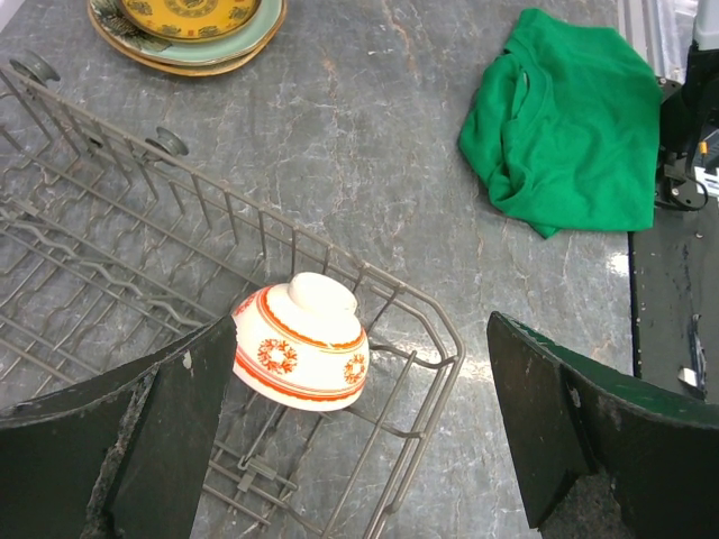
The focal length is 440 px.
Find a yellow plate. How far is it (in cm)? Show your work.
Pixel: (171, 19)
Edges: (130, 20), (248, 20)
Size in the image = 248 - 130 = 118 px
Real size ≈ 11.8 cm
Depth = focal length * real size / size in the image = 440 * 11.8 / 118 = 44.0 cm
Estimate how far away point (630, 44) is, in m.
0.60
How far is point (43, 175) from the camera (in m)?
0.40
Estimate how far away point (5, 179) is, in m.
0.40
